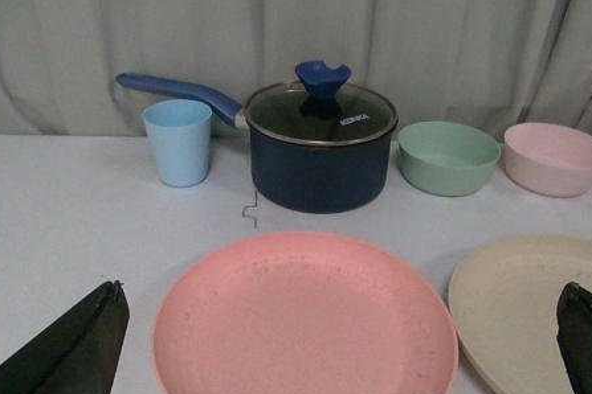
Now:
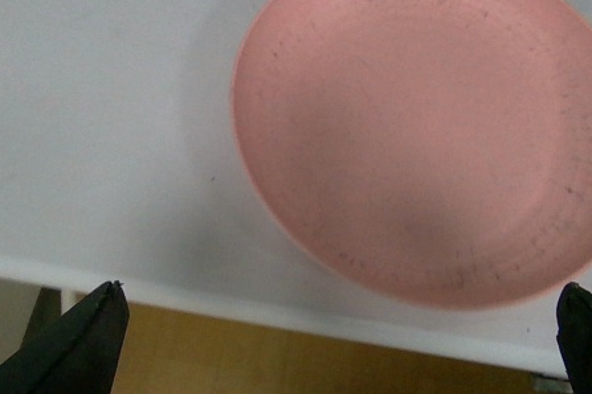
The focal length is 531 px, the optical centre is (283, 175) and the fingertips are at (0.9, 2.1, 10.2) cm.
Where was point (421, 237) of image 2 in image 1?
out of view
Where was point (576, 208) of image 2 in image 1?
[426, 386]
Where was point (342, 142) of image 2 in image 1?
[241, 368]
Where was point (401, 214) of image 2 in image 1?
out of view
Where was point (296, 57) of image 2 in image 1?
[203, 315]
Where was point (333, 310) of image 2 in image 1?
out of view
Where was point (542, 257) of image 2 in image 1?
out of view
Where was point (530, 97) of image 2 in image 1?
[380, 318]
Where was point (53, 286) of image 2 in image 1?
out of view
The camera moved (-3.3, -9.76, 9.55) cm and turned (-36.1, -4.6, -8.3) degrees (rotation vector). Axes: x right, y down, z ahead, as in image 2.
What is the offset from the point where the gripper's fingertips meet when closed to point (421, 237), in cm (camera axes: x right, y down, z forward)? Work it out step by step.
In image 1: out of view, so can't triangulate
Depth ~ 28.1 cm
Right of the camera = (x - centre x) * depth / focal length = (421 - 283) * 28.1 / 531 = 7.3 cm
Down from the camera = (y - centre y) * depth / focal length = (237 - 175) * 28.1 / 531 = 3.3 cm
Offset = (right, down, depth) - fingertips = (7.3, 3.3, 28.1) - (0.9, 2.1, 10.2) = (6.4, 1.2, 17.9) cm
Between the fingers? no
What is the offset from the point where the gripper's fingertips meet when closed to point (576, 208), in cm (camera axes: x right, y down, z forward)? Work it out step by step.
In image 1: (426, 386)
Lens distortion: small
Corrected for the turn = (426, 386) rotated by (36.1, 4.6, 8.3) degrees = (458, 61)
Disparity in y = 61 - 208 = -147 px
Pixels from centre = 61 - 175 = -114 px
Depth = (focal length * move down - pixels from centre * move ahead) / disparity = (531 * (-9.76) - (-114) * 9.55) / (-147) = (-5182.56 - (-1088.7)) / (-147) = -4093.86 / (-147) = 27.8 cm
Right of the camera ~ 15.5 cm
Down from the camera ~ 1.7 cm
Offset = (right, down, depth) - fingertips = (15.5, 1.7, 27.8) - (0.9, 2.1, 10.2) = (14.6, -0.4, 17.6) cm
Between the fingers? no
